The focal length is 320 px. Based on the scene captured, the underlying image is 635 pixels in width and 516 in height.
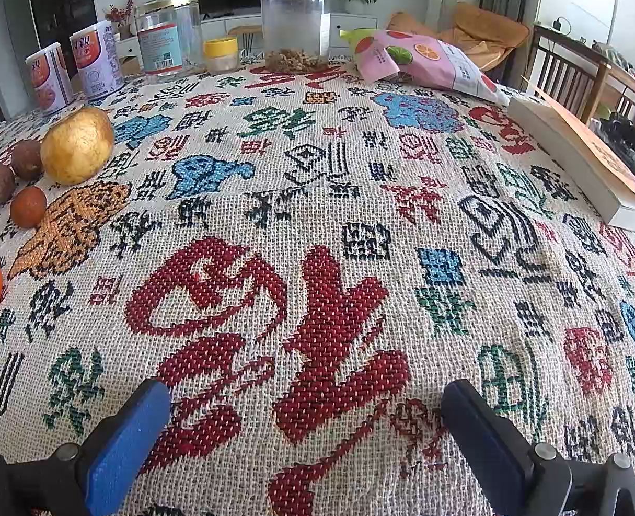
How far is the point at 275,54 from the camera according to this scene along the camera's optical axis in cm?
34.0

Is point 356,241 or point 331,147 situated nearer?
point 356,241

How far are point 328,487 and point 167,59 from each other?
0.463 m

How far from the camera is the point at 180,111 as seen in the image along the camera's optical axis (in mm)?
273

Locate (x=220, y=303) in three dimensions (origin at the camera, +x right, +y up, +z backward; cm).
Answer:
(-4.1, -1.9, -12.9)

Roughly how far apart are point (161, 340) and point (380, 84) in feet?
1.119

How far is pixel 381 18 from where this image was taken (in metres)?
2.018

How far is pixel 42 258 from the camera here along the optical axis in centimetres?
14.7

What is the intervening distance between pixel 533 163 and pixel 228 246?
0.854 feet

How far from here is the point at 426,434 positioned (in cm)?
9.6

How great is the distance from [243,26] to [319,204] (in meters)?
2.676

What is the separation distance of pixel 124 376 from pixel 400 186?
0.163 m

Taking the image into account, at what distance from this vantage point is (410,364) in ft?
0.373

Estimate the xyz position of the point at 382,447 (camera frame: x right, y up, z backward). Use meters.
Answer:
(0.023, -0.063, -0.093)

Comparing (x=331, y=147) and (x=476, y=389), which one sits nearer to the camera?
(x=476, y=389)

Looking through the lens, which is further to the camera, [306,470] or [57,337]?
[57,337]

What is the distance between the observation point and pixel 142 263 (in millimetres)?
144

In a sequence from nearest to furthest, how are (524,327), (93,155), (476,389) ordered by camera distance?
1. (476,389)
2. (524,327)
3. (93,155)

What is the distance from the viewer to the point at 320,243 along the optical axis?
0.153 meters

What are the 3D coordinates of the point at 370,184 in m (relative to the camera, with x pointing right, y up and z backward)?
(0.029, 0.040, -0.170)

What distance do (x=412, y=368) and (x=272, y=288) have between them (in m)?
0.067

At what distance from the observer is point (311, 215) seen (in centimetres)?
15.7

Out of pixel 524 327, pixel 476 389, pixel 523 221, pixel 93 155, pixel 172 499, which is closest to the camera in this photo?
pixel 172 499
